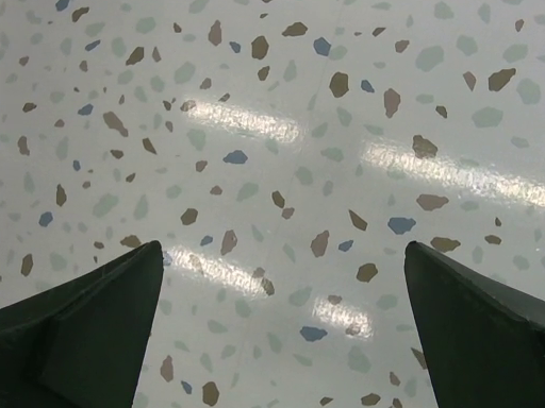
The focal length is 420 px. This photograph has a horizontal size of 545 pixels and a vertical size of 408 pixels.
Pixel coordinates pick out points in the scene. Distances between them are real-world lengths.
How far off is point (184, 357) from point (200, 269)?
72 mm

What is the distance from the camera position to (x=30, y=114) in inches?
15.26

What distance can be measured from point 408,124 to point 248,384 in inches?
8.97

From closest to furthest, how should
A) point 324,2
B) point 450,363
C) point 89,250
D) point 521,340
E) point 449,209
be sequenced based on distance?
point 521,340 < point 450,363 < point 449,209 < point 324,2 < point 89,250

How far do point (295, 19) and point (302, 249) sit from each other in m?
0.18

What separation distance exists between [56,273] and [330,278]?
0.24 m

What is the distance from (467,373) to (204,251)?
0.844ft

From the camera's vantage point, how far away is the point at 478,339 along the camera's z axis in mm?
93

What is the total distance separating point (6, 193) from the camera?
0.39 metres

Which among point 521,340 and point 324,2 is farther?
point 324,2

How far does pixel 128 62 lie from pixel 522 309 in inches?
14.04

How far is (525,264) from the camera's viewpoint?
0.27 metres

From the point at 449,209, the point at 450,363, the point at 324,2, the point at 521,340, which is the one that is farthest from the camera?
the point at 324,2

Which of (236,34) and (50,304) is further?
(236,34)

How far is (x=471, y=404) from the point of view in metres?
0.10

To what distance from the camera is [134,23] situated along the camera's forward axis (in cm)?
36.0

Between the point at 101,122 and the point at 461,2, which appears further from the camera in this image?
the point at 101,122

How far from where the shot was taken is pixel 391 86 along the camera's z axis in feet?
0.98

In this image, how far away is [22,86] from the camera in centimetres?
39.1

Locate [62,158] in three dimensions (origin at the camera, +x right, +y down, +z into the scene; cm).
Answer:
(-18.7, -4.0, 37.6)

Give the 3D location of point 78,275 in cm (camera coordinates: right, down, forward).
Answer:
(-16.8, 6.2, 36.7)

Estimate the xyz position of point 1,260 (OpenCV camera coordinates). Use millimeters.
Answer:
(-249, 52, 390)

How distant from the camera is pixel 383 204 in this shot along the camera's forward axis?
0.979ft
